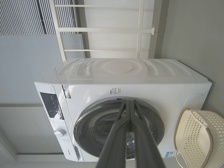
[INFO] estimated 3D distance, the white railing @ (104, 29) to the surface at (70, 84) (cm): 73.3
[INFO] range to the machine @ (140, 88) (cm): 46.7
[INFO] far object the surface at (39, 154) vs the white railing @ (104, 29): surface at (39, 154)
[INFO] the surface at (67, 155) depth (from camera) (cm): 71.4
[INFO] lens-to-surface at (68, 74) distance (cm): 56.8
